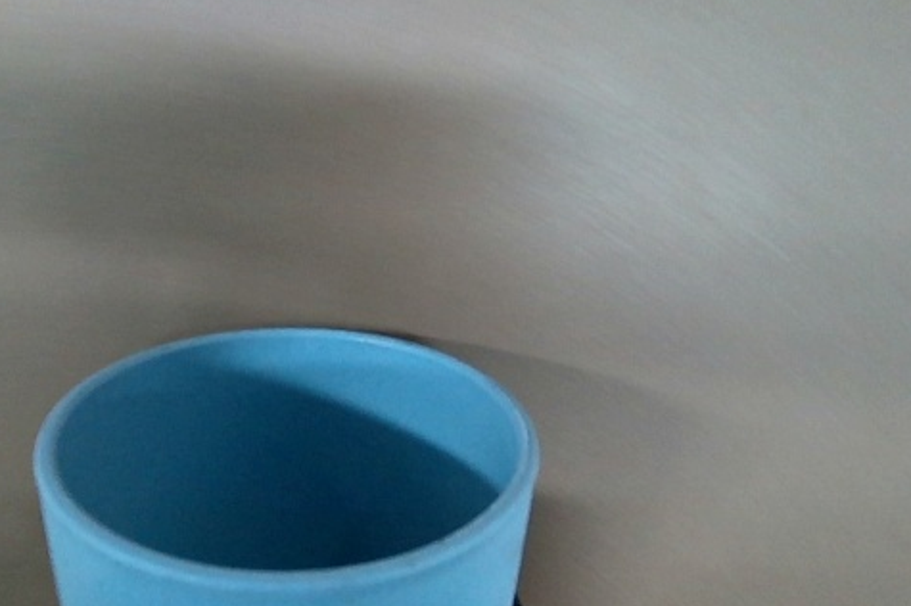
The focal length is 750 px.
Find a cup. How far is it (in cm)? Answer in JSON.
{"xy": [288, 509], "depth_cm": 15.5}
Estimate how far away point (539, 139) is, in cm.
15.1
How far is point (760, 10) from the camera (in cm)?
14.2
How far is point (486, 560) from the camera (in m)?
0.099
